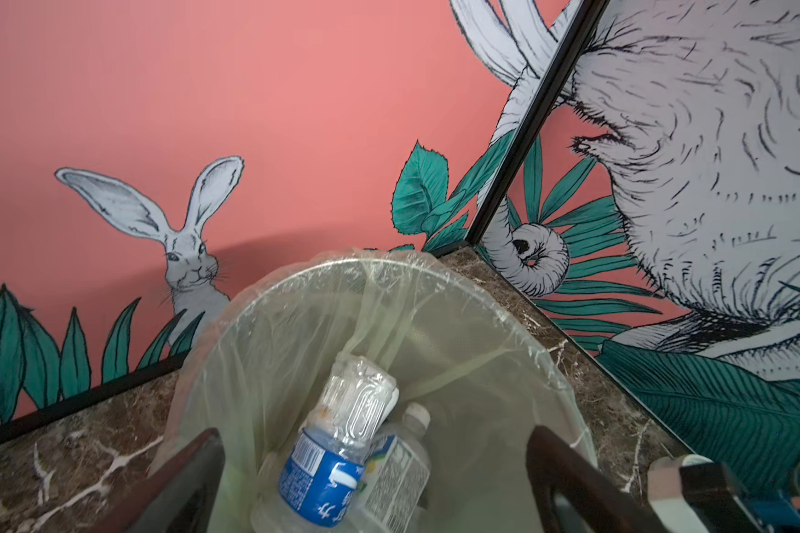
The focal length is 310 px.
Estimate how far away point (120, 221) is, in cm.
33.6
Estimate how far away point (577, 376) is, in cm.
59.4
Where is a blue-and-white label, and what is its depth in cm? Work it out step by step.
Pixel: (318, 478)
Edges: (285, 464), (350, 502)
Apparent span = √((350 − 285)² + (502 − 464)²) = 75 px
Real span ≈ 6.2 cm
Distance = focal length × real span / apparent span = 310 × 6.2 / 75 = 25.6 cm
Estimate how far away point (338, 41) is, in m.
0.357
